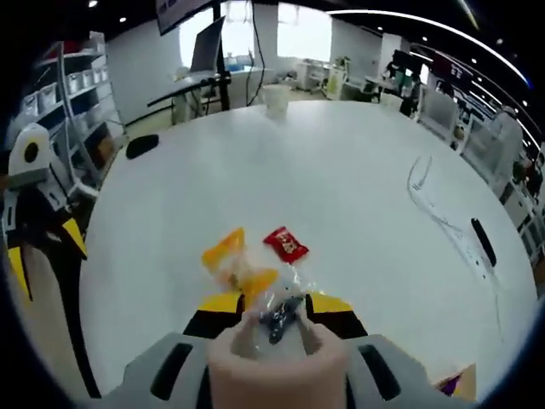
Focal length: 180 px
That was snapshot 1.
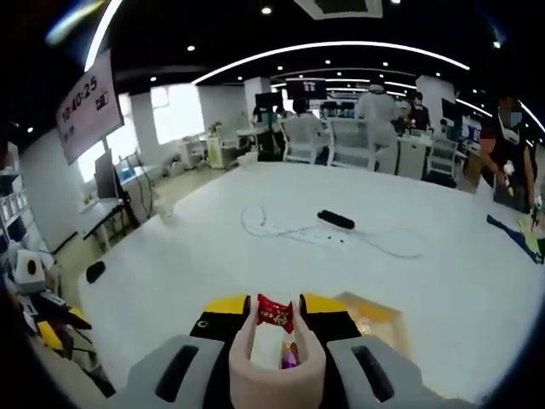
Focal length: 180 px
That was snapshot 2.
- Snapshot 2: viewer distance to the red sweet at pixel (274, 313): 10.9 centimetres.
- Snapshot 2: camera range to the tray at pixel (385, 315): 22.1 centimetres.
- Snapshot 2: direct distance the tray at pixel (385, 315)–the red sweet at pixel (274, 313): 23.7 centimetres.
